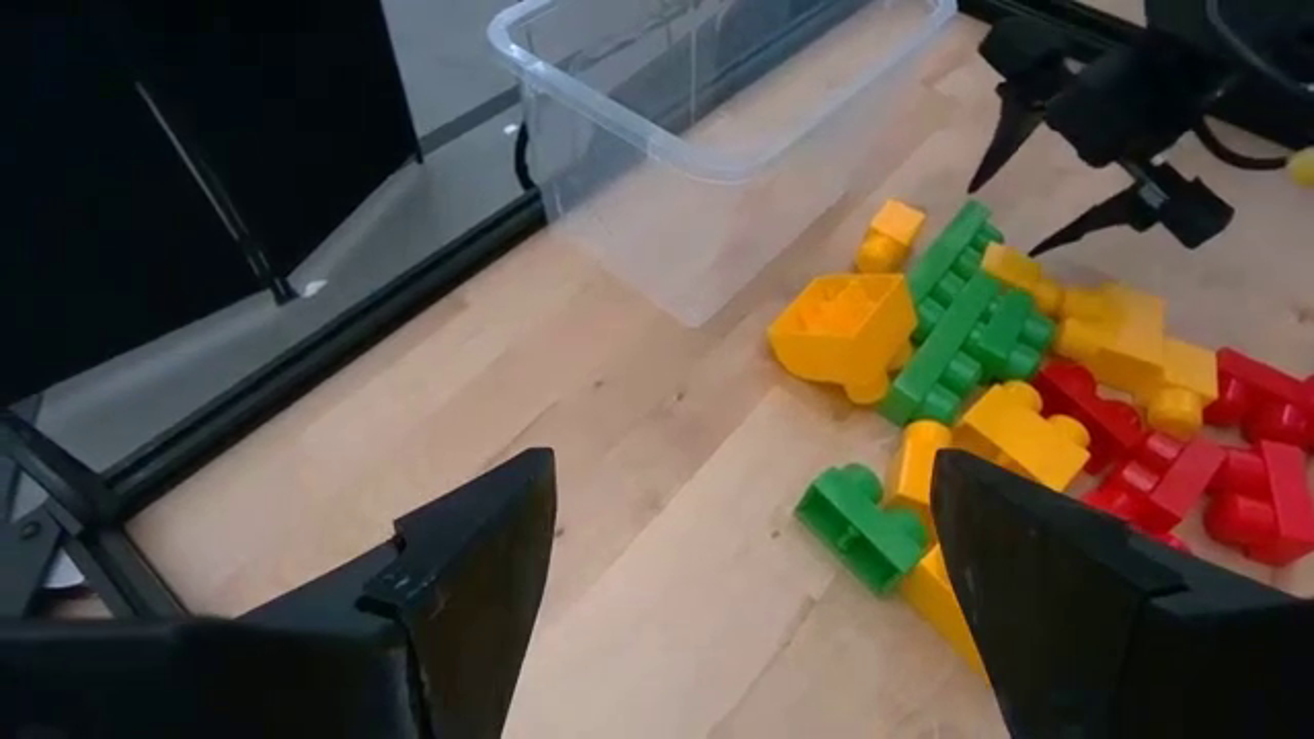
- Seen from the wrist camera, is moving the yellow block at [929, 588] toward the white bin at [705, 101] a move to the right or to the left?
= left
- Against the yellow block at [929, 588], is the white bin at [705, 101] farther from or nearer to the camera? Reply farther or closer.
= farther
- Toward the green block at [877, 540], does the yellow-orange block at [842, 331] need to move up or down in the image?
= down
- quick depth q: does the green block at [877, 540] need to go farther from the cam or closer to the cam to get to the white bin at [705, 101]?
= farther
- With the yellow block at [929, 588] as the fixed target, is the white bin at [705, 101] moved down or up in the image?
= down
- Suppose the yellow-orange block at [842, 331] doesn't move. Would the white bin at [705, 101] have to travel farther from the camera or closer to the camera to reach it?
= closer
